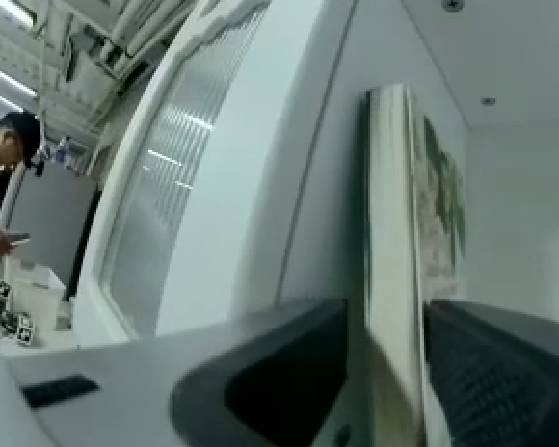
**How much farther off is the point at (548, 197) than the point at (243, 97)?
A) 4 cm B) 7 cm C) 13 cm D) 26 cm**
B

**How much farther off is the point at (509, 234) than the point at (326, 4)?
A) 5 cm B) 12 cm C) 8 cm D) 3 cm**
B

**How much farther off is the point at (116, 106) than the point at (212, 87)?
A) 50 cm B) 164 cm C) 298 cm D) 90 cm**
C

**Guess how far the point at (243, 307) is from the lens.
A) 10 cm B) 14 cm**
A

